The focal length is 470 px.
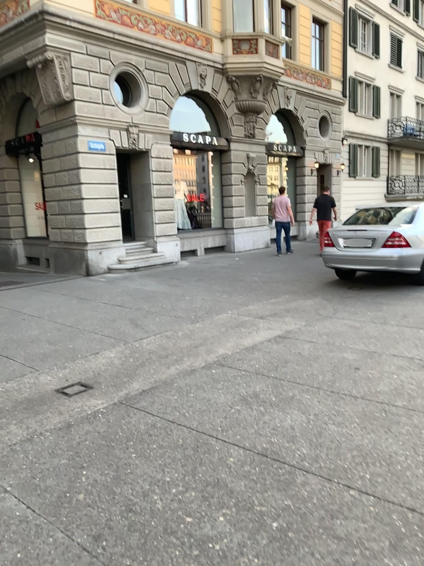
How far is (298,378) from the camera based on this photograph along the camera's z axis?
4.02 metres

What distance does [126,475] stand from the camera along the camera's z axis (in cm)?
267

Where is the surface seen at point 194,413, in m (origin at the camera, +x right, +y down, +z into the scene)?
(-0.14, 0.96, 3.44)

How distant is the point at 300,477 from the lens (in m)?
2.55

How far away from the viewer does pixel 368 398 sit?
353 cm

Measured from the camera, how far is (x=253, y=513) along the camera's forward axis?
228 centimetres

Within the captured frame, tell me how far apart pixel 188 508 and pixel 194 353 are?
2550mm

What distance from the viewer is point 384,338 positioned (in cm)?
498

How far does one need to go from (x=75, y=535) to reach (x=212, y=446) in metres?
0.99

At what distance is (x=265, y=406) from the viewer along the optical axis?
137 inches

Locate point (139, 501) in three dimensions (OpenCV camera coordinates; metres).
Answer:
(-0.38, 1.13, 2.41)

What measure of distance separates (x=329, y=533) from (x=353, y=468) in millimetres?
556

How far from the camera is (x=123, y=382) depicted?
13.7 feet

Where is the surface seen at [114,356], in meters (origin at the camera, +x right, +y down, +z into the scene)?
(-1.03, 0.78, 4.94)

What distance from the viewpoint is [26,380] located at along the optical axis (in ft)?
14.2

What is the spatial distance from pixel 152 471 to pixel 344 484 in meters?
1.06
